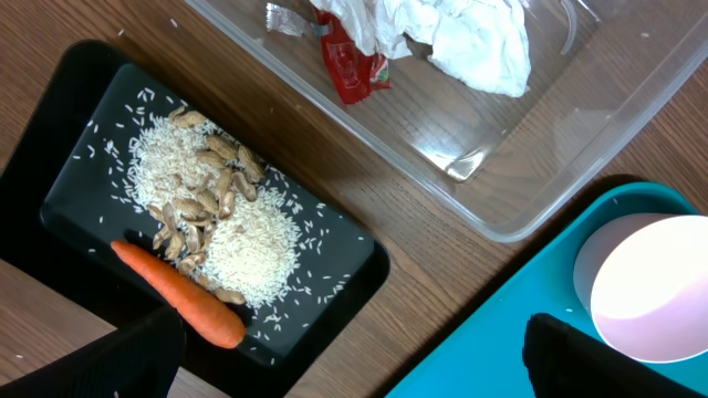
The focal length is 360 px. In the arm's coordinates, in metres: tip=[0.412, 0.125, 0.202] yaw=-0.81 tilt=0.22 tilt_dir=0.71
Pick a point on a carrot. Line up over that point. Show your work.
Carrot: at (217, 324)
Spot straight below the gripper: (351, 182)
Offset right in the image ≈ -0.112 m
Offset up in the image ≈ -0.118 m
Image right, in the arm's axes = (cos(yaw), sin(yaw)) = (cos(-0.81), sin(-0.81)) = (0.689, -0.724)
Image up, in the arm's axes = (-sin(yaw), cos(yaw)) = (0.724, 0.689)
Move = offset right * image right + offset up * image up = -0.112 * (0.689, -0.724) + (-0.118) * (0.724, 0.689) = (-0.163, 0.000) m
Goal = tip + move = (0.412, 0.125) + (-0.163, 0.000) = (0.249, 0.125) m
Length of the move = sqrt((-0.163)^2 + 0.000^2) = 0.163 m
Lined up to begin with (within 0.02 m)? 0.163 >= 0.02, so no
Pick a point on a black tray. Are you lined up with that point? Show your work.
Black tray: at (96, 83)
Spot straight below the gripper: (351, 182)
Offset right in the image ≈ -0.193 m
Offset up in the image ≈ 0.077 m
Image right, in the arm's axes = (cos(yaw), sin(yaw)) = (cos(-0.81), sin(-0.81)) = (0.689, -0.724)
Image up, in the arm's axes = (-sin(yaw), cos(yaw)) = (0.724, 0.689)
Move = offset right * image right + offset up * image up = -0.193 * (0.689, -0.724) + 0.077 * (0.724, 0.689) = (-0.077, 0.193) m
Goal = tip + move = (0.412, 0.125) + (-0.077, 0.193) = (0.335, 0.318) m
Length of the move = sqrt((-0.077)^2 + 0.193^2) = 0.208 m
Lined up (within 0.02 m)? 0.208 >= 0.02, so no
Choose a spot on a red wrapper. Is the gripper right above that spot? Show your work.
Red wrapper: at (357, 71)
Spot straight below the gripper: (351, 182)
Offset right in the image ≈ 0.004 m
Offset up in the image ≈ 0.084 m
Image right, in the arm's axes = (cos(yaw), sin(yaw)) = (cos(-0.81), sin(-0.81)) = (0.689, -0.724)
Image up, in the arm's axes = (-sin(yaw), cos(yaw)) = (0.724, 0.689)
Move = offset right * image right + offset up * image up = 0.004 * (0.689, -0.724) + 0.084 * (0.724, 0.689) = (0.064, 0.055) m
Goal = tip + move = (0.412, 0.125) + (0.064, 0.055) = (0.476, 0.180) m
Length of the move = sqrt(0.064^2 + 0.055^2) = 0.084 m
Lined up (within 0.02 m)? 0.084 >= 0.02, so no
